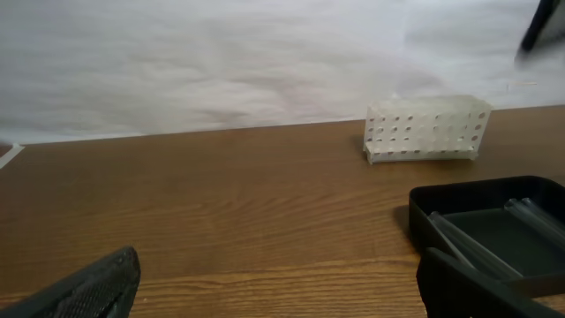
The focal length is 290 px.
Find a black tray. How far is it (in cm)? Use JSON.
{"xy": [478, 198], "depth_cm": 35.3}
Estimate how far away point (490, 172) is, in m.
0.44
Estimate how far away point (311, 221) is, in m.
0.37
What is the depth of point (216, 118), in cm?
62.2
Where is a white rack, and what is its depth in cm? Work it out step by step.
Pixel: (425, 128)
Endpoints: (366, 131), (485, 126)
Apparent span = √((485 − 366)² + (131 − 126)²) = 119 px
Actual span ≈ 18.7 cm
Distance from the camera = focal length × actual span ÷ apparent span = 290 × 18.7 ÷ 119 = 45.6 cm
